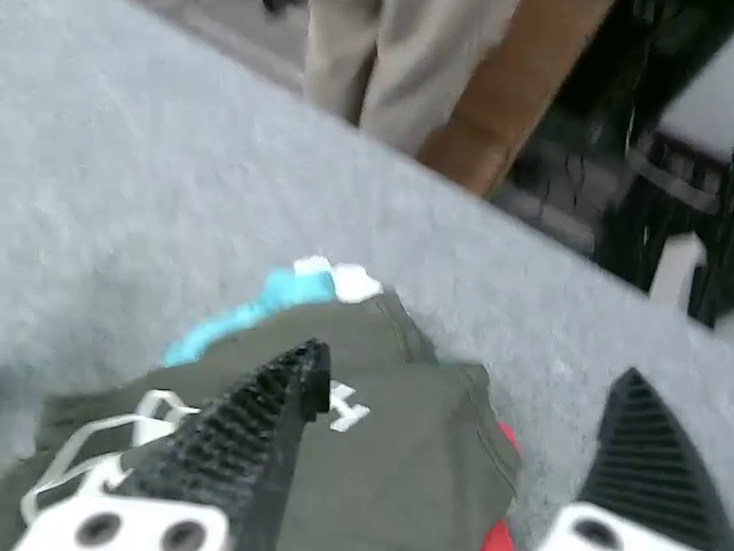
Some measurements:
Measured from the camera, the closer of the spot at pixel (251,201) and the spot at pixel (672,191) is the spot at pixel (251,201).
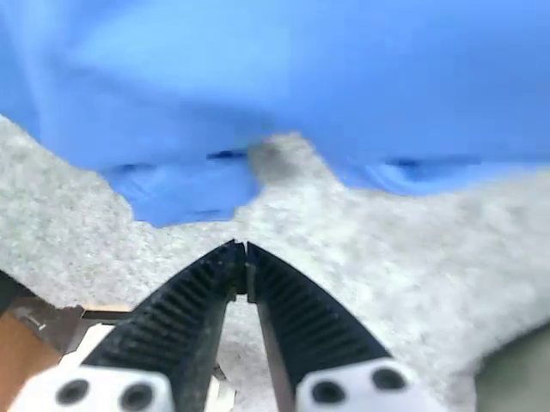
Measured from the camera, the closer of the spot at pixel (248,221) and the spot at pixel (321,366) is the spot at pixel (321,366).
